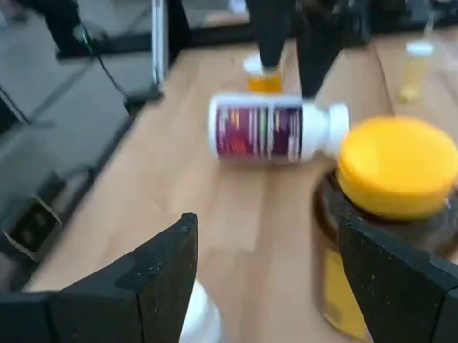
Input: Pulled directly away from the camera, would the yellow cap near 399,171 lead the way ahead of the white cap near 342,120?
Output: No
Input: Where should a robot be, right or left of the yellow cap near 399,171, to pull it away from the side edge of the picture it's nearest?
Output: Left
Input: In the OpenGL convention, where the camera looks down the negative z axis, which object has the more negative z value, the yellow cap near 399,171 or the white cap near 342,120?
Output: The white cap
